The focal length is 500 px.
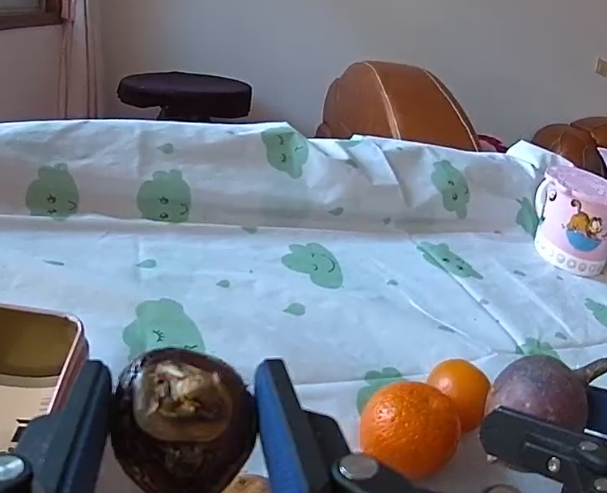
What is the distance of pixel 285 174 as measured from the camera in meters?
0.437

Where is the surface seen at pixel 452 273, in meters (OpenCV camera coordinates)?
(0.124, 0.021, 0.395)

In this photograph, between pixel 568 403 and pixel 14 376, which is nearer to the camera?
pixel 568 403

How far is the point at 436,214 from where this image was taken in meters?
0.474

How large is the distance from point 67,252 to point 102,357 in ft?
0.372

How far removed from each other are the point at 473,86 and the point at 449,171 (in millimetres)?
2262

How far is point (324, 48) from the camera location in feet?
7.823

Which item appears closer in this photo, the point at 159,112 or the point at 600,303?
the point at 600,303

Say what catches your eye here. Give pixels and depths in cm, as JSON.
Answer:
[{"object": "dark round fruit", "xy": [184, 428], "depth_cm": 10.3}]

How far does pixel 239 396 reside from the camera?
112mm

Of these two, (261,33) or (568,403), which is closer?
(568,403)

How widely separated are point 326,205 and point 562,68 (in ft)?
8.752

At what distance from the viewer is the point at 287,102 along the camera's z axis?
8.175 feet

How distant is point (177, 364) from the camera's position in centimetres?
11.4

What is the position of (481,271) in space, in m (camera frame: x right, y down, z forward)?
(0.157, 0.021, 0.411)

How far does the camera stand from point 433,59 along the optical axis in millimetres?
2417

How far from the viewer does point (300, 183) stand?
0.435 meters

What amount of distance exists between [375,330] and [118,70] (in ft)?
8.036
